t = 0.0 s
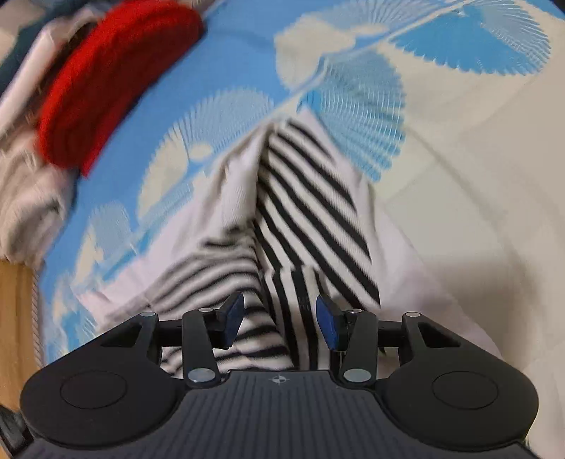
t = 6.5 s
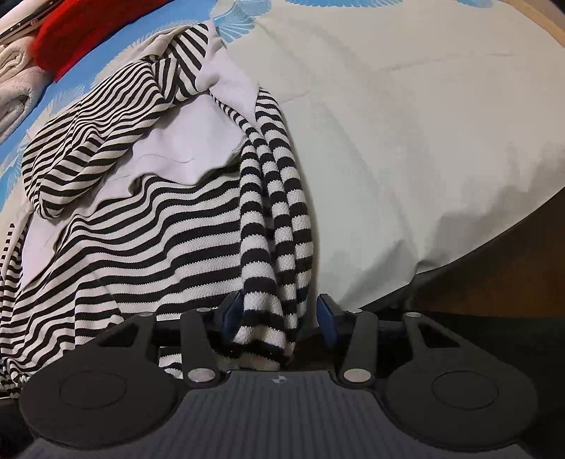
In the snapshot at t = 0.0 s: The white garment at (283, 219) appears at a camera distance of 22.7 cm.
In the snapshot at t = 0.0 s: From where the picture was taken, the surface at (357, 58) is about 25.6 cm away.
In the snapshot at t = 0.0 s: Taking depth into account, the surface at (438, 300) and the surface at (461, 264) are 3.2 cm apart.
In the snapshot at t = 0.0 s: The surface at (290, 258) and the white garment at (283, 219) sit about 3.5 cm from each other.
